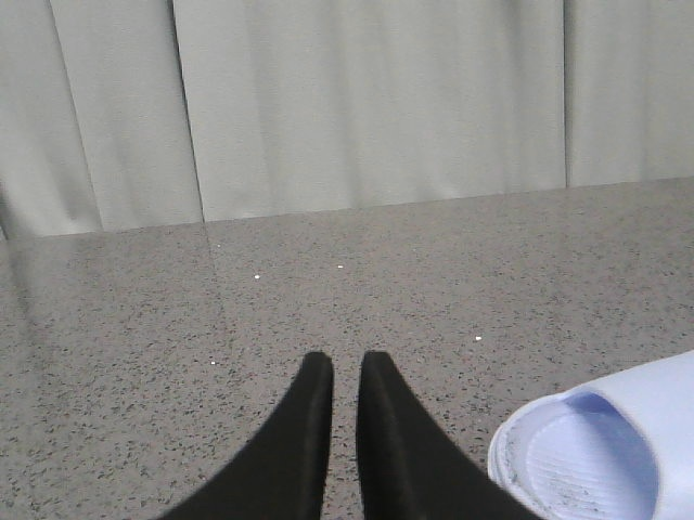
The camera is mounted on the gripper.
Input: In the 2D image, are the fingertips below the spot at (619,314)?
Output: Yes.
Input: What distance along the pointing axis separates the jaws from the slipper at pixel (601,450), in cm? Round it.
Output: 7 cm.
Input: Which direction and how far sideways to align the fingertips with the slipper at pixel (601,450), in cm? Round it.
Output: Right: 10 cm.
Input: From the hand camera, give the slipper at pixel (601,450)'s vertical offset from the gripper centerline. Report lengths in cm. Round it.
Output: Down: 8 cm.
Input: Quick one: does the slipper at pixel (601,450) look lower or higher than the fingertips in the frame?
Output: Lower.
